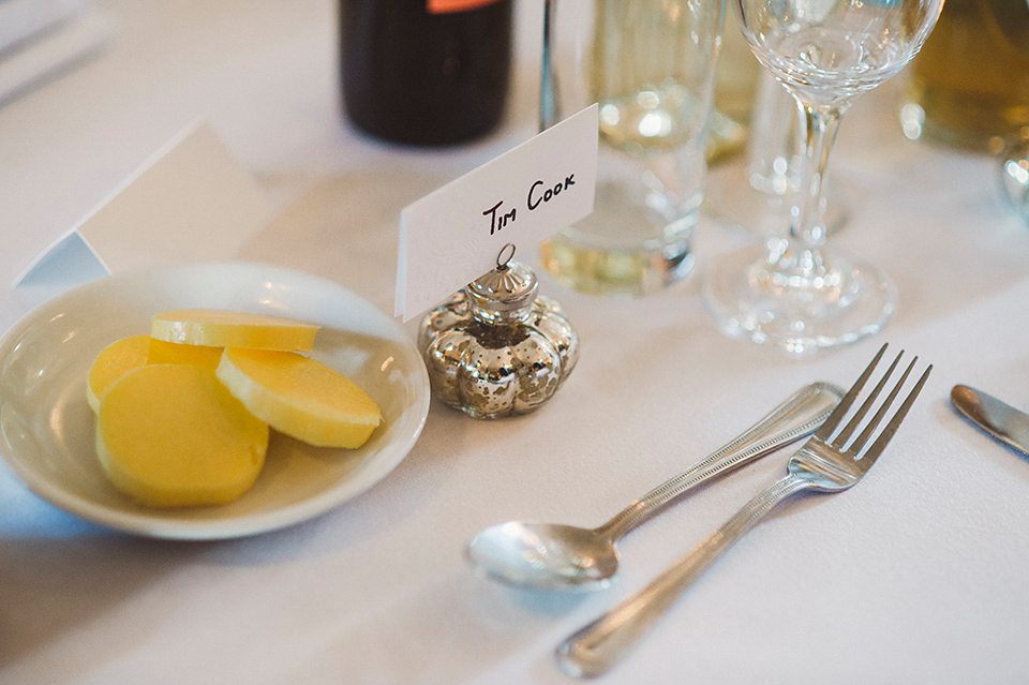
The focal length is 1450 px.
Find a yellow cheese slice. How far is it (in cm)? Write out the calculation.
Pixel: (178, 437)
Opposite edges: (99, 414), (262, 465)
Span in the image = sqrt((262 - 99)**2 + (465 - 414)**2) = 171 px
Physical span ~ 5.8 cm
Distance = focal length * physical span / span in the image = 1450 * 5.8 / 171 = 49.2 cm
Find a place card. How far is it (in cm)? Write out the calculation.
Pixel: (162, 214)
Opposite edges: (14, 283), (252, 176)
Span in the image = sqrt((252 - 14)**2 + (283 - 176)**2) = 261 px
Physical span ~ 11.6 cm
Distance = focal length * physical span / span in the image = 1450 * 11.6 / 261 = 64.4 cm
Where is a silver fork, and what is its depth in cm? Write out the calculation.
Pixel: (803, 474)
Opposite edges: (568, 673), (931, 368)
Span in the image = sqrt((931 - 568)**2 + (673 - 368)**2) = 474 px
Physical span ~ 16.7 cm
Distance = focal length * physical span / span in the image = 1450 * 16.7 / 474 = 51.1 cm
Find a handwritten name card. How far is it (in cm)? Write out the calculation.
Pixel: (494, 212)
Opposite edges: (398, 283), (595, 137)
Span in the image = sqrt((595 - 398)**2 + (283 - 137)**2) = 245 px
Physical span ~ 9.0 cm
Distance = focal length * physical span / span in the image = 1450 * 9.0 / 245 = 53.3 cm
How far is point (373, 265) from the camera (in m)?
0.667
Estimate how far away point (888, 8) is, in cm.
56.2
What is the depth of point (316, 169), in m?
0.736
